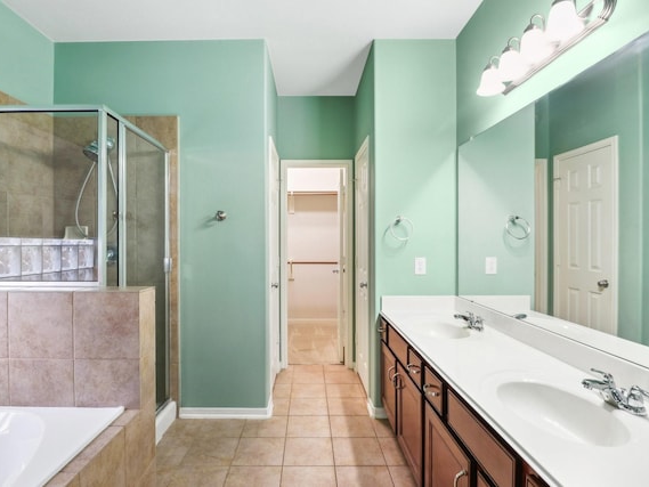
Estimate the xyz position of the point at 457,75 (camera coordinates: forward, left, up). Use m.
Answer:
(2.27, -0.92, 1.16)

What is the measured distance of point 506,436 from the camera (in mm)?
860

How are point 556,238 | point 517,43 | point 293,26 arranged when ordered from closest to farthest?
point 556,238, point 517,43, point 293,26

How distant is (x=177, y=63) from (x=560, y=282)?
2.69 m

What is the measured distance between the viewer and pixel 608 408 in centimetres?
98

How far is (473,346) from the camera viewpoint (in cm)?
155

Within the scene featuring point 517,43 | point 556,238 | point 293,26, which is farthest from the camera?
point 293,26

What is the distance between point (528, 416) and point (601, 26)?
142 centimetres

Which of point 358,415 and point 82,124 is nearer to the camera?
point 82,124

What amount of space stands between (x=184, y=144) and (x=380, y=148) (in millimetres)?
1399

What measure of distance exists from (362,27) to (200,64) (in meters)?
1.17

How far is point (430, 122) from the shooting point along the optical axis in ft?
7.49

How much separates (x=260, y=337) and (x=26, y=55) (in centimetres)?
248

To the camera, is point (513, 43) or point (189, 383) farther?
point (189, 383)

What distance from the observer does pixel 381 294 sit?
227cm

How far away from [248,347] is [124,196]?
1.27 m

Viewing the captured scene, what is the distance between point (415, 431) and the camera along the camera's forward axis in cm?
160

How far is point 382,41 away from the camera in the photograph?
2281 millimetres

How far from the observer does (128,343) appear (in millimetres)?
1326

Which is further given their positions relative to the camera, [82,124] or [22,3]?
[22,3]

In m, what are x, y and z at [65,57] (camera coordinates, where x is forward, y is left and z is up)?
(2.29, 1.90, 1.36)

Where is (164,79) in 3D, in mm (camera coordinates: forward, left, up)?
(2296, 1162, 1192)

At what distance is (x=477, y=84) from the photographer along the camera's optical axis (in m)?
2.04
